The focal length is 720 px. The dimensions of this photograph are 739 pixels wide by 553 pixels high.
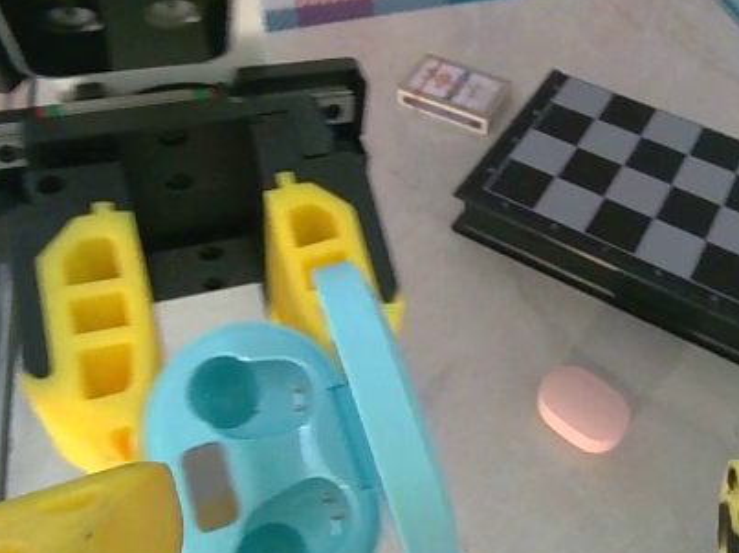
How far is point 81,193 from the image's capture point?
0.164 meters

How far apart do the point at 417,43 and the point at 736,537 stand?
2.234ft

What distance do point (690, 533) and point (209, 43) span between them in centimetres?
40.5

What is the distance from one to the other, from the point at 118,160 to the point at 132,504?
4.39 inches

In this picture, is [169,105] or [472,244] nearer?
[169,105]

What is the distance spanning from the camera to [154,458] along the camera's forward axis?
142 millimetres

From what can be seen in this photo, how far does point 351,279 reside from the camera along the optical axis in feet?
0.417

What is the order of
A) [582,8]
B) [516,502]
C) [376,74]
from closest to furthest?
[516,502] < [376,74] < [582,8]

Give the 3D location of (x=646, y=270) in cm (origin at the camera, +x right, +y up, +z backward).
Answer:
(19.2, 0.4, -48.4)

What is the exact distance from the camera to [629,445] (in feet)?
1.486

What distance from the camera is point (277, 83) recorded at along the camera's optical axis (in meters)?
0.193

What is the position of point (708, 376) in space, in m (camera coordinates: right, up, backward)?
(0.233, -0.069, -0.479)

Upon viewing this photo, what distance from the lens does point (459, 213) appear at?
0.575 metres

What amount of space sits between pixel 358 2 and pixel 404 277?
1.304ft

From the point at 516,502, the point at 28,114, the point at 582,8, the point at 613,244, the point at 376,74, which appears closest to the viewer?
the point at 28,114

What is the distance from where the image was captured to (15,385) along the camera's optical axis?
0.503m

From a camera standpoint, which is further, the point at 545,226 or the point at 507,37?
the point at 507,37

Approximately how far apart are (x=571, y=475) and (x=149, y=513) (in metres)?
0.398

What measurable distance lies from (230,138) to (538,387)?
1.151 feet

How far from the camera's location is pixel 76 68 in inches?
5.78

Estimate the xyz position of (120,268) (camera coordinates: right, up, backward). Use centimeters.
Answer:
(-5.3, 0.2, -16.1)

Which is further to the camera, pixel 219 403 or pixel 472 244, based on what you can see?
pixel 472 244

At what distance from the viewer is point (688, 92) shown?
65.5 centimetres
